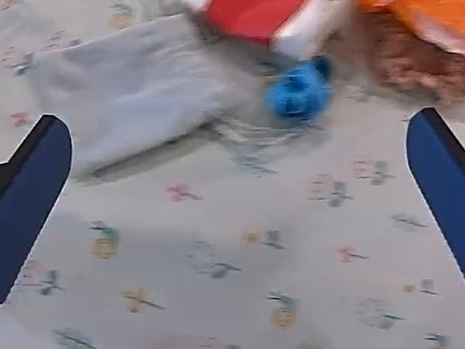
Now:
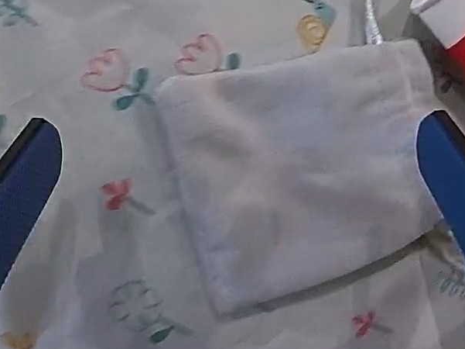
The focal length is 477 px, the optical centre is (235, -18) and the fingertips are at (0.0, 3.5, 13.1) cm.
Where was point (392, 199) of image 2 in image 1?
[176, 102]
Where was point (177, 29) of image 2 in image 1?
[45, 31]
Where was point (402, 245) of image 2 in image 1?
[189, 130]
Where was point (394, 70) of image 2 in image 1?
[165, 31]
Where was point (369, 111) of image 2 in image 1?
[151, 56]
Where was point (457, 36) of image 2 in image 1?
[200, 5]
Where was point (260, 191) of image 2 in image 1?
[91, 105]
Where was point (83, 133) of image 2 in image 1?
[1, 89]
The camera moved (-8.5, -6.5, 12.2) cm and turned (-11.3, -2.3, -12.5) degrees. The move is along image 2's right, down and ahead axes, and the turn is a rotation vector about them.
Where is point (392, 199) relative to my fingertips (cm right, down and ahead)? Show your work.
Same point in image 1: (176, 102)
Lens distortion: too large to triangulate
Depth ≈ 14.8 cm
Right of the camera ≈ 5.5 cm
Down from the camera ≈ 7.6 cm
Offset = (right, down, depth) - fingertips = (5.5, 7.6, 14.8) - (0.0, 3.5, 13.1) = (5.5, 4.1, 1.7) cm
Between the fingers? no
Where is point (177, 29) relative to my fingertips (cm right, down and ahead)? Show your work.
Same point in image 1: (45, 31)
Lens distortion: large, but it has little effect on this depth
Without the rotation = (45, 31) rotated by (11.3, 2.3, 12.5) degrees = (70, -103)
Disparity in y = -103 - 29 = -132 px
Pixels from centre = -103 - (-18) = -85 px
Depth = (focal length * move down - pixels from centre * move ahead) / disparity = (477 * (-6.5) - (-85) * 12.2) / (-132) = (-3100.5 - (-1037)) / (-132) = -2063.5 / (-132) = 15.6 cm
Right of the camera = (x - centre x) * depth / focal length = (177 - 235) * 15.6 / 477 = -1.9 cm
Down from the camera = (y - centre y) * depth / focal length = (29 - (-18)) * 15.6 / 477 = 1.5 cm
Offset = (right, down, depth) - fingertips = (-1.9, 1.5, 15.6) - (0.0, 3.5, 13.1) = (-1.9, -2.0, 2.5) cm
Between the fingers? no
